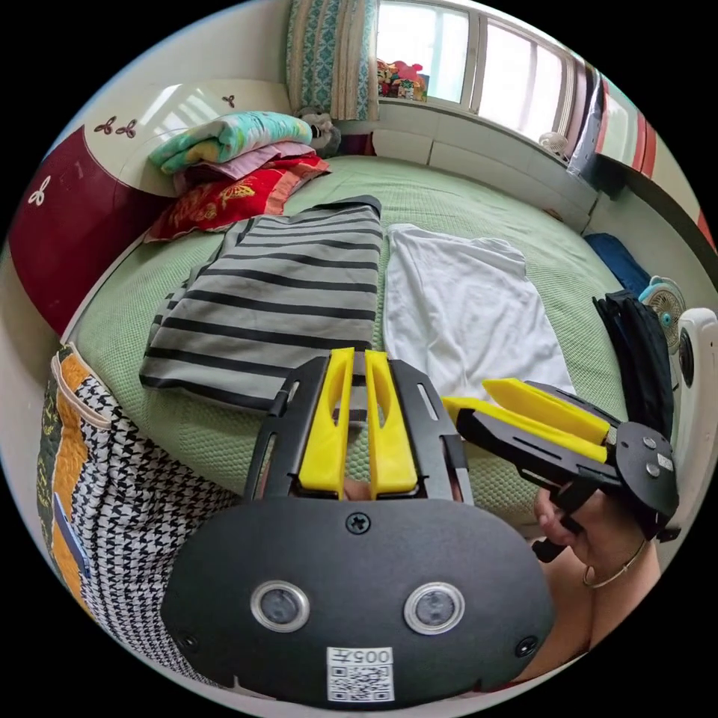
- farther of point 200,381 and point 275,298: point 275,298
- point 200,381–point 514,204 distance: 167 centimetres
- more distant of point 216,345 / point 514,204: point 514,204
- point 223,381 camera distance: 21 centimetres
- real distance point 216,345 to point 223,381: 5 centimetres
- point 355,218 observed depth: 32 centimetres
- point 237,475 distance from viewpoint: 21 centimetres
